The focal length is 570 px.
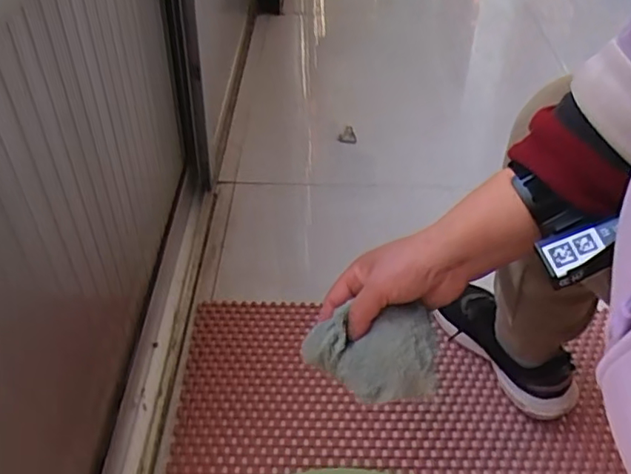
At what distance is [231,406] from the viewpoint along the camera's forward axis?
76.3 centimetres

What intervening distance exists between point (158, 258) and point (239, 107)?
0.437 meters

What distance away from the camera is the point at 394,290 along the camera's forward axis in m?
0.434

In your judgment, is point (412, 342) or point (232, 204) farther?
point (232, 204)

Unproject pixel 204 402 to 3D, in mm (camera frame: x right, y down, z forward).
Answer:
(-149, 222, 766)

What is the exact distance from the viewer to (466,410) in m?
0.766

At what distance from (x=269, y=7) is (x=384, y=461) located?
157.2 centimetres

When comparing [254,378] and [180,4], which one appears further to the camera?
[180,4]

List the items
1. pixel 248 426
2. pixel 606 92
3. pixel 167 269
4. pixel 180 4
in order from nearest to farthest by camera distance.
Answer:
pixel 606 92, pixel 248 426, pixel 167 269, pixel 180 4

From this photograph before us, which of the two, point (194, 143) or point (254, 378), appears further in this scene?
point (194, 143)

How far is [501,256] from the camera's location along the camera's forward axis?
1.417ft

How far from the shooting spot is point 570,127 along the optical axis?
1.297ft

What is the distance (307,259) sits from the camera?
1009 mm

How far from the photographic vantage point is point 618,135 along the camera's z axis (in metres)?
0.377

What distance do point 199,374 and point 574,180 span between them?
57.6 cm

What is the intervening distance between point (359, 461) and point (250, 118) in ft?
2.473

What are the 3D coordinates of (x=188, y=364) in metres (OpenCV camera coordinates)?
(-0.179, 0.180, 0.804)

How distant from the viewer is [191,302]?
903mm

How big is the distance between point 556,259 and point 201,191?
0.744 meters

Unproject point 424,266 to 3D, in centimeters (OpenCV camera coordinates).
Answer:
(8.2, 2.2, 42.7)

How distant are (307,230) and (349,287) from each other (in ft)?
1.768

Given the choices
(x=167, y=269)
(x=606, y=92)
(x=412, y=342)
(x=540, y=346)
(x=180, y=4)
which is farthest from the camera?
(x=180, y=4)

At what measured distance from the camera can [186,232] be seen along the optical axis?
948 millimetres
